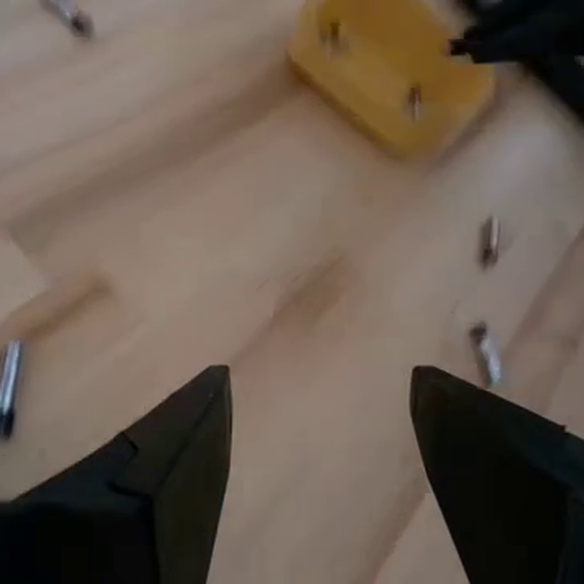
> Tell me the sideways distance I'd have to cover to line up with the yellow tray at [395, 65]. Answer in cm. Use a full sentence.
The sideways correction needed to align the end effector with the yellow tray at [395, 65] is 9.6 centimetres right.
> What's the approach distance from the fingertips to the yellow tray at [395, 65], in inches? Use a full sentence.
In the pointing direction, the distance still to close between the jaws and the yellow tray at [395, 65] is 16.1 inches.
